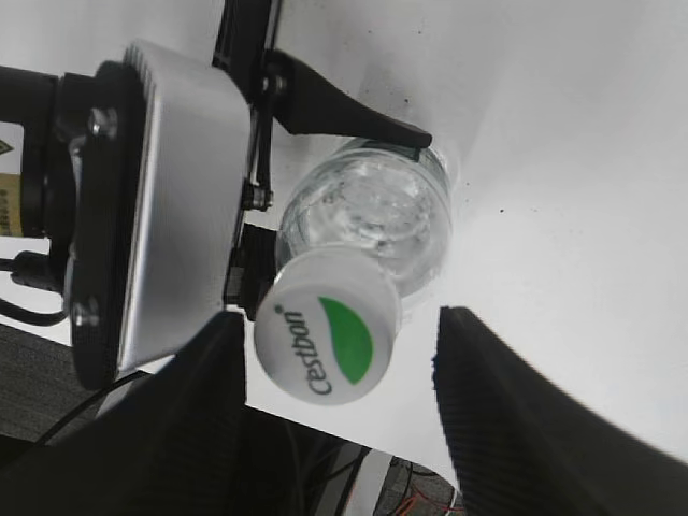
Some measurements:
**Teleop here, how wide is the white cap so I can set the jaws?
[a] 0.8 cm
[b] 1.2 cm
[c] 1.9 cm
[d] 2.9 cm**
d

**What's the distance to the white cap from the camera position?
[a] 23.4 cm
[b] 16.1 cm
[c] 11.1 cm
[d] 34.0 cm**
c

